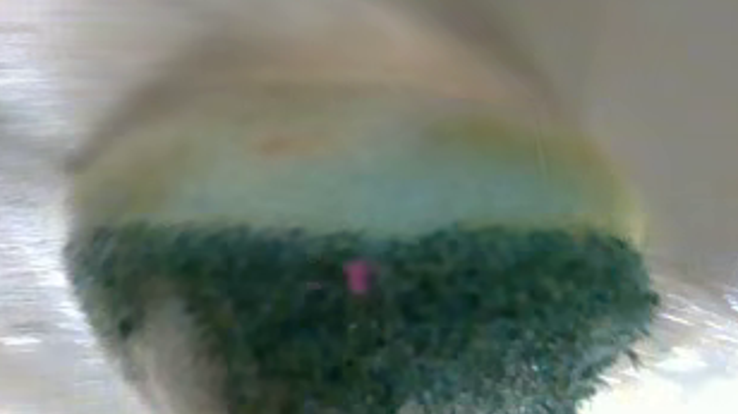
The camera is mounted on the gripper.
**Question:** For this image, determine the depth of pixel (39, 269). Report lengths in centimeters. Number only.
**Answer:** 8

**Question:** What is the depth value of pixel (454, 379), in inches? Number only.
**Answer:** 3

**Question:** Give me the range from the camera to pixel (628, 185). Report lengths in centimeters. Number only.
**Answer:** 8

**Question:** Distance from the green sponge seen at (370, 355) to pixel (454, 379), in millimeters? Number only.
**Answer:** 8

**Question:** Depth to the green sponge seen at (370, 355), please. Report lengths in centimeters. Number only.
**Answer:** 7

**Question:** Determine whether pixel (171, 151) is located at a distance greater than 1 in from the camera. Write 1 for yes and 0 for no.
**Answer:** 1

